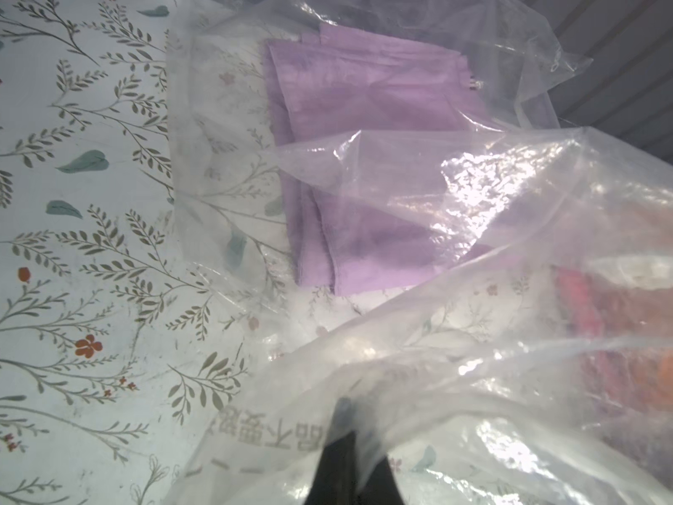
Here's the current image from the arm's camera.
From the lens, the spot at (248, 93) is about 29 cm away.
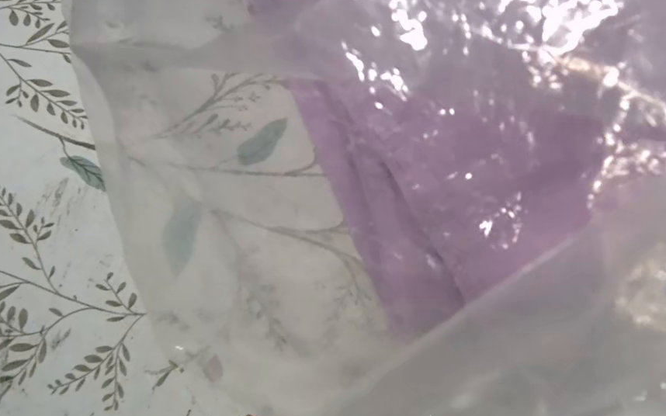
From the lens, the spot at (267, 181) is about 26 cm away.
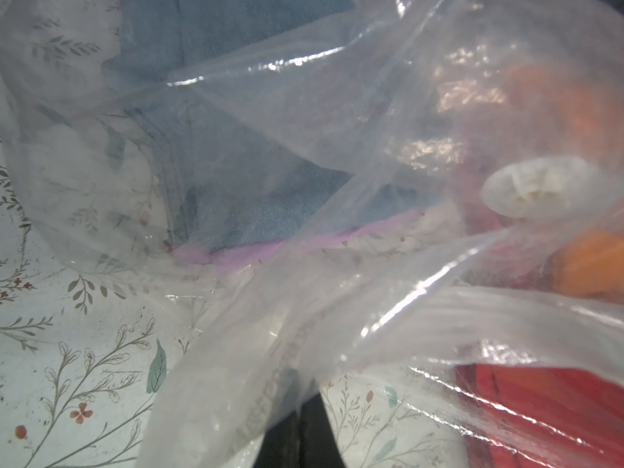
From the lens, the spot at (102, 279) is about 20 cm away.
